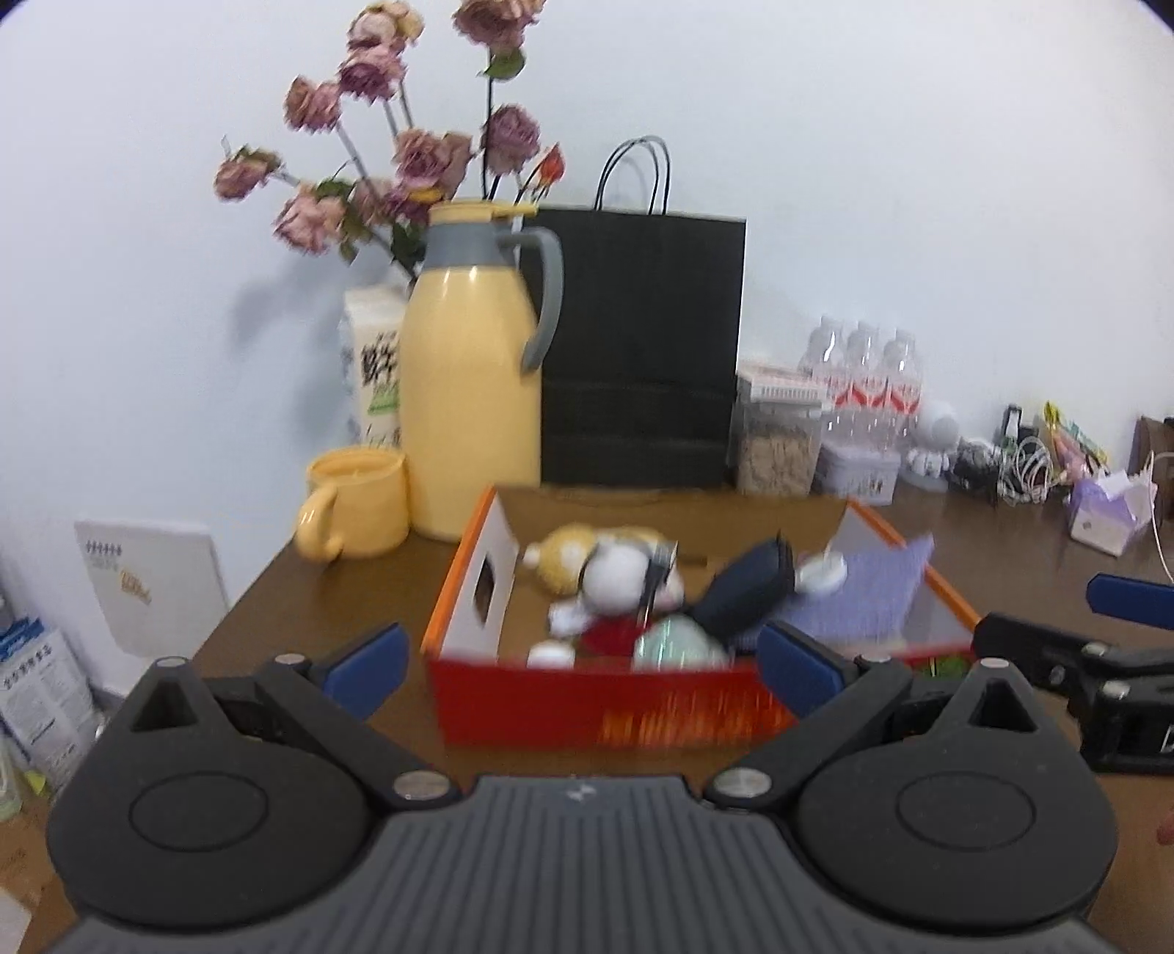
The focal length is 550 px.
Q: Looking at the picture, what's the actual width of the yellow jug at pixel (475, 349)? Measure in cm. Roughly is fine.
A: about 13 centimetres
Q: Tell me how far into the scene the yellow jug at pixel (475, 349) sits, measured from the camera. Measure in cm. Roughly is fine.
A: about 45 centimetres
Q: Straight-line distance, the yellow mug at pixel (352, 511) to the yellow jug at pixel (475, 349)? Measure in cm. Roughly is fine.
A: about 18 centimetres
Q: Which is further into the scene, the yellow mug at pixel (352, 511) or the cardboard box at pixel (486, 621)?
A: the yellow mug
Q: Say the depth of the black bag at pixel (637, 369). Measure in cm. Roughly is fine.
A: about 61 centimetres
